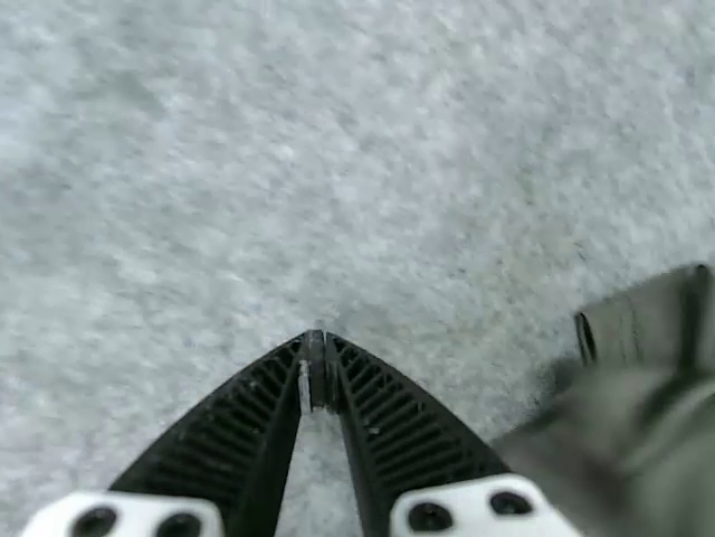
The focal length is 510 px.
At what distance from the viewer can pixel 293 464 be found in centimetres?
14.1

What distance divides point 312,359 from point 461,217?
6.3 cm

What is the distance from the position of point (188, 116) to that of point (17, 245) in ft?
0.171

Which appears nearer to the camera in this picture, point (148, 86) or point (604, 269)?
point (148, 86)

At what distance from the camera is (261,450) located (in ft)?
0.292

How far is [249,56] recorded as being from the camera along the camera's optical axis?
0.134 meters

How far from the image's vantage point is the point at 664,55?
162 mm

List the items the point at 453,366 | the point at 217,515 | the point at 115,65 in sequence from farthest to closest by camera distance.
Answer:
1. the point at 453,366
2. the point at 115,65
3. the point at 217,515

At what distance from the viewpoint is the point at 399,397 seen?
0.101 meters

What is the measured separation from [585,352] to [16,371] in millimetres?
161

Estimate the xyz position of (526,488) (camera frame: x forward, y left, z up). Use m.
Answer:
(0.077, -0.027, -0.034)

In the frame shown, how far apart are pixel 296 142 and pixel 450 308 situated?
0.065m

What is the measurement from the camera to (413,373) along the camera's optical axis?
14.8cm

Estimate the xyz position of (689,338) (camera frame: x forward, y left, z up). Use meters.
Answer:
(0.156, -0.106, -0.023)

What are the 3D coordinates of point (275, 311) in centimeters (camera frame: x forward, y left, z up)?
(13.9, 1.9, -1.3)

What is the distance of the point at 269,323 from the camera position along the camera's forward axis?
139mm

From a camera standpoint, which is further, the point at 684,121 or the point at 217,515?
the point at 684,121

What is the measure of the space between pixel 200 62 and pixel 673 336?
15.8 centimetres

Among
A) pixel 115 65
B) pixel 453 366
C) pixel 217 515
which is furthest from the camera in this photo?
pixel 453 366

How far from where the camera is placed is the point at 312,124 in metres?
0.138

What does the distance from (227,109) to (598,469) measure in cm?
14.5

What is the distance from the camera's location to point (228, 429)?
9.4 centimetres
